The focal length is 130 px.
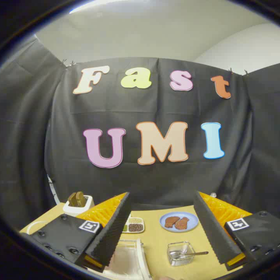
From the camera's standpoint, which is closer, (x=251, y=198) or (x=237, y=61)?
(x=251, y=198)

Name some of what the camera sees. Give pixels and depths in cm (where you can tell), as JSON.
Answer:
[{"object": "round blue plate", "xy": [178, 222], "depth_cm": 50.7}, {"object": "yellow counter", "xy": [157, 242]}, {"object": "small clear basket", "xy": [180, 253]}]

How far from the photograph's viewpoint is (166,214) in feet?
1.94

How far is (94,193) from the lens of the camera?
82.4 centimetres

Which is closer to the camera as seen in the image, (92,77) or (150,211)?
(150,211)

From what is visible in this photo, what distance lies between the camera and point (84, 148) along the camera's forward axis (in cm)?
84.0

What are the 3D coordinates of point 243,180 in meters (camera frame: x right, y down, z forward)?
(0.826, 0.381, 0.738)

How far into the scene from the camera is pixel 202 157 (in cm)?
82.4

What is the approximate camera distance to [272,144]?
0.55 metres

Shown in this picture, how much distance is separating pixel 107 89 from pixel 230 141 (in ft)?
3.43

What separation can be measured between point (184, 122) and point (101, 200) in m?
0.89

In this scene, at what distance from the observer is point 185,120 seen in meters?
0.85

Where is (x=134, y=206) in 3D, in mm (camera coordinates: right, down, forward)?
(-64, 553, 815)

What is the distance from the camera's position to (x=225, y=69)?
3.585 feet

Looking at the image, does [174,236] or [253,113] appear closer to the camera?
[174,236]

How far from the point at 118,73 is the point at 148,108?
1.419ft

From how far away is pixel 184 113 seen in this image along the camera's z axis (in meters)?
0.86

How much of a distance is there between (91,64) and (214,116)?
1173mm
